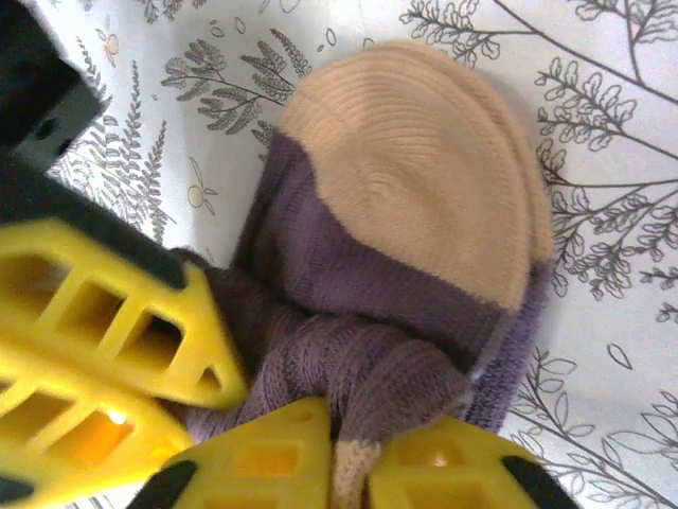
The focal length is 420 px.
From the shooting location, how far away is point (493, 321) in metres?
0.082

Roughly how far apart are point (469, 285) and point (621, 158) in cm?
3.7

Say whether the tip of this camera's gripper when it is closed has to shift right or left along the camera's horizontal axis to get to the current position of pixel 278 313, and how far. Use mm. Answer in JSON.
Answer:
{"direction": "left", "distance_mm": 17}

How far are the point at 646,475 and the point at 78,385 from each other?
4.36 inches

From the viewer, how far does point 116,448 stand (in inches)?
3.16

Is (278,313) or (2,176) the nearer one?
(2,176)

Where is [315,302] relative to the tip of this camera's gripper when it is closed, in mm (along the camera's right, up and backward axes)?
(-8, 23, -12)

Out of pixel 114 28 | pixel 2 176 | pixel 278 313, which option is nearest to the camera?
pixel 2 176

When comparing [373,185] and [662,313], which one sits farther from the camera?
[373,185]

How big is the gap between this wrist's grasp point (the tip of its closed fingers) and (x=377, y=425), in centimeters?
2.6

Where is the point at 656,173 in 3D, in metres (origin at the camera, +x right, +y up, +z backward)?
(0.057, 0.015, -0.074)

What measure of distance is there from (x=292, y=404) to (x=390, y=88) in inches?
2.79

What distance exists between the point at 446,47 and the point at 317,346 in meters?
0.071

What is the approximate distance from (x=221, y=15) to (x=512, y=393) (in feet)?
0.436

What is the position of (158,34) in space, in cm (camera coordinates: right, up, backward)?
(-6.5, 7.8, -14.5)

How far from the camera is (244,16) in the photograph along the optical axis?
121 mm

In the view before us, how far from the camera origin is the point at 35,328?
2.69 inches

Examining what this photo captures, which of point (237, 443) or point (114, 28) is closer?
point (237, 443)

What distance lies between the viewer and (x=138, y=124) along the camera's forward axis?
16.0 centimetres

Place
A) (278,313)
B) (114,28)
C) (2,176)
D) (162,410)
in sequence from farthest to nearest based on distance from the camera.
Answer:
1. (114,28)
2. (278,313)
3. (162,410)
4. (2,176)

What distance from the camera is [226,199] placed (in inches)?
5.47

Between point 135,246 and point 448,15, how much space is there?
0.081 metres

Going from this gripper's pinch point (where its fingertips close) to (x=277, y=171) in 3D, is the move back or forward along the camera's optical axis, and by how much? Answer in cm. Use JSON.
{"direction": "forward", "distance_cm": 2.3}

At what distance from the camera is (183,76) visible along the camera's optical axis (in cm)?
14.1

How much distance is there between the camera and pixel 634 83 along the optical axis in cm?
7.4

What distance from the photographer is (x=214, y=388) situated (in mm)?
90

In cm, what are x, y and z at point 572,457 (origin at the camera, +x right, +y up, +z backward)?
(5.1, -4.5, -9.0)
